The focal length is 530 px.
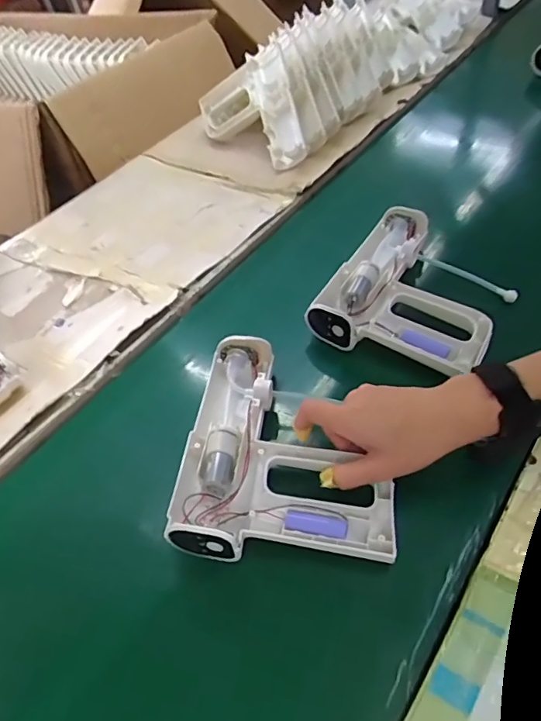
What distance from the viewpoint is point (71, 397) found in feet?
1.837

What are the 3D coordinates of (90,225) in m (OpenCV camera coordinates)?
(-0.270, -0.201, 0.791)

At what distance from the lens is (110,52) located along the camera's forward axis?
1154 millimetres

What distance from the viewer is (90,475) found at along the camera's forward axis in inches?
28.79

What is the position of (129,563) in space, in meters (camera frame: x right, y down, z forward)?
(-0.195, 0.280, 0.731)

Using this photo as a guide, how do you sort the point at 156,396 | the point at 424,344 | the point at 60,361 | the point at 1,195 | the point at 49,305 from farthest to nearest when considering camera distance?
the point at 1,195 > the point at 156,396 > the point at 49,305 > the point at 60,361 > the point at 424,344

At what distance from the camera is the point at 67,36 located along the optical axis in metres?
1.256

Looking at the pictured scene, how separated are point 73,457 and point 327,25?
820 millimetres

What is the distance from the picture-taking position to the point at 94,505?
2.393ft

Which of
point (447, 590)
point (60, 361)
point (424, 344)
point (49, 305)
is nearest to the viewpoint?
point (447, 590)

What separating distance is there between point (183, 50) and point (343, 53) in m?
0.347

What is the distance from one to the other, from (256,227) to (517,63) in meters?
0.831

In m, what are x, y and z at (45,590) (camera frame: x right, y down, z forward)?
(-0.289, 0.295, 0.679)

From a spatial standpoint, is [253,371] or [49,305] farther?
[49,305]

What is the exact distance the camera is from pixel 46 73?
4.055 ft

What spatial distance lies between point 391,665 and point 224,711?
242mm

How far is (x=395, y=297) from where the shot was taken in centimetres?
58.8

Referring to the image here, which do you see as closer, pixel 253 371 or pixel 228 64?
pixel 253 371

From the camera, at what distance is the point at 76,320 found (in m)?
0.664

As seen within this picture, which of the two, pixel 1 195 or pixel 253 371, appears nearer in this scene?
pixel 253 371

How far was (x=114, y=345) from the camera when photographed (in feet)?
1.975

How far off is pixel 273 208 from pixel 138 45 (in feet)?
2.181

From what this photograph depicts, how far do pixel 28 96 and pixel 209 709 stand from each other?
1405 mm
